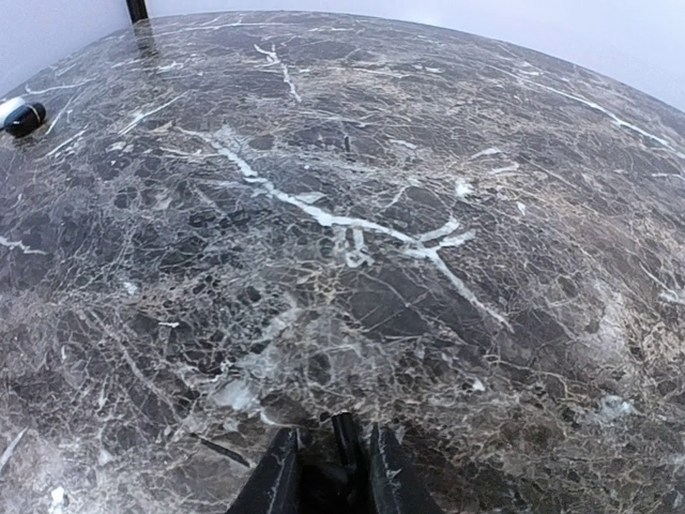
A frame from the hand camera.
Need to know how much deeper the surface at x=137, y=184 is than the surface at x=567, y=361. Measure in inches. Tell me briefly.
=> The surface at x=137, y=184 is 3 inches farther back.
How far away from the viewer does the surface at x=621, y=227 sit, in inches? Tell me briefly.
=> I'd say 6 inches.
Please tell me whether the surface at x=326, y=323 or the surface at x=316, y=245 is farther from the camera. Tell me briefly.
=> Farther: the surface at x=316, y=245
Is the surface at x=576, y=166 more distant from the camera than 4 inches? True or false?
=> true
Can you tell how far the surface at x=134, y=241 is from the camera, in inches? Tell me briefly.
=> It's about 6 inches away.
